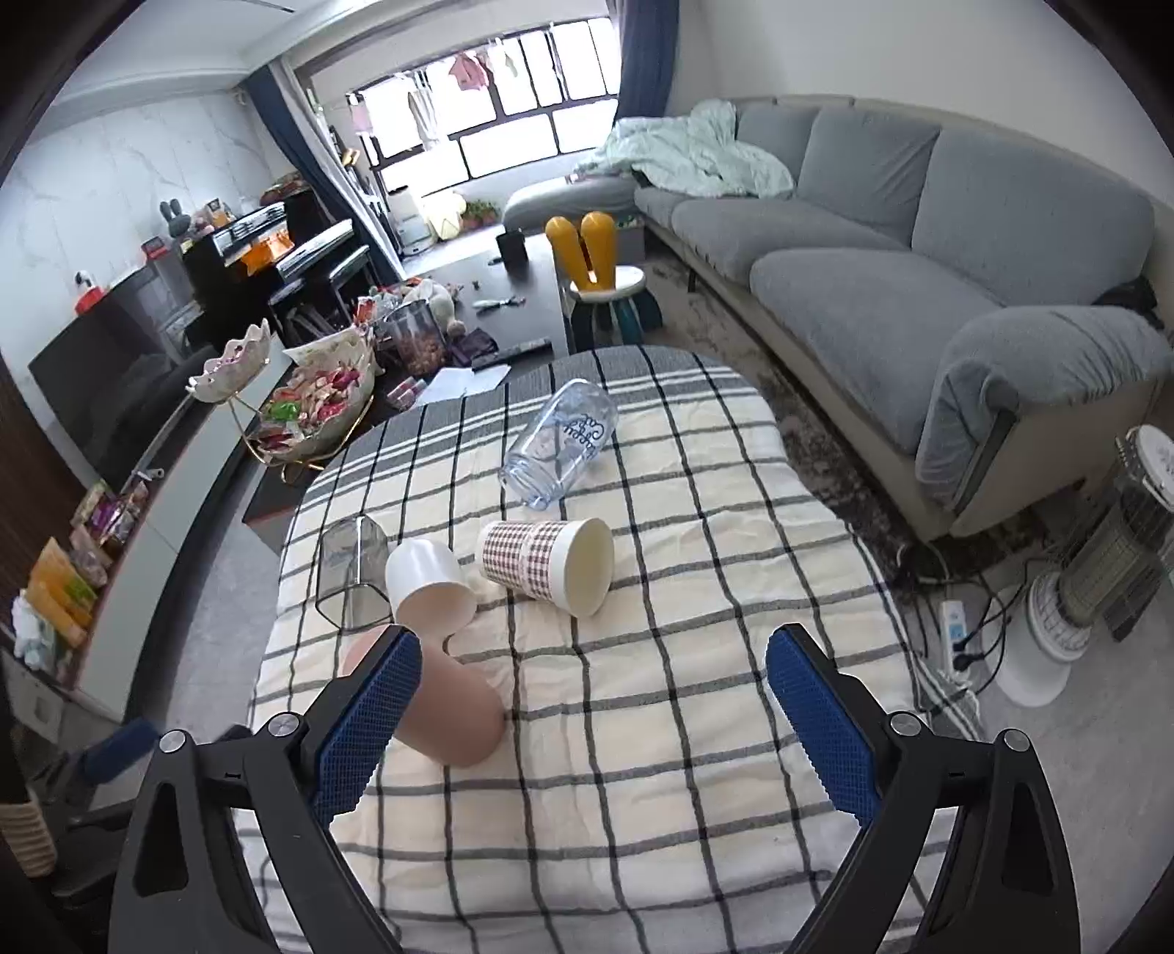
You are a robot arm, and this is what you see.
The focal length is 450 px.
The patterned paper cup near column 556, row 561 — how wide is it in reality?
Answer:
2.2 in.
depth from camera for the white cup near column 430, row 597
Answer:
12.5 in.
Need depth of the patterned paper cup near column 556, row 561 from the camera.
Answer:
11.7 in.
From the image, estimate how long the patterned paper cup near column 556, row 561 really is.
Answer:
4.1 in.
